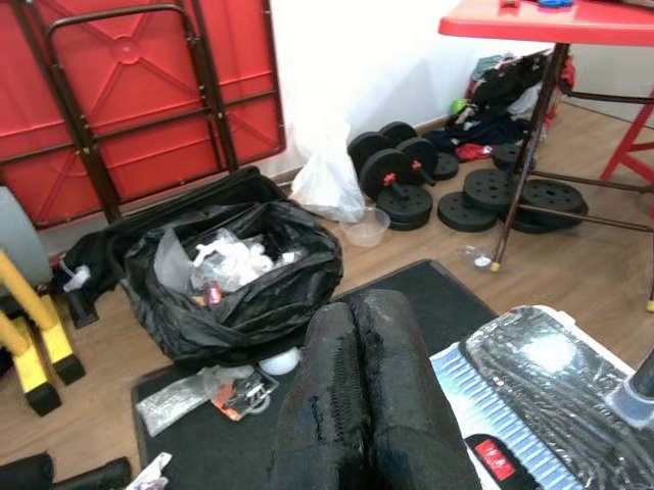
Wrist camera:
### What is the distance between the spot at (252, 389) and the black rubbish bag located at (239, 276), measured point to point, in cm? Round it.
I'd say 27 centimeters.

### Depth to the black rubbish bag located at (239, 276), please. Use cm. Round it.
I'd estimate 102 centimeters.

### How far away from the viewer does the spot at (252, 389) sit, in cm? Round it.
Around 96 centimeters.

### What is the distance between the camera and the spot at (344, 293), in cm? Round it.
Around 120 centimeters.

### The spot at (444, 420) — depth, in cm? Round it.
It's roughly 7 centimeters from the lens.

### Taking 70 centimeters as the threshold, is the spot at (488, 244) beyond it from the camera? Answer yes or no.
yes

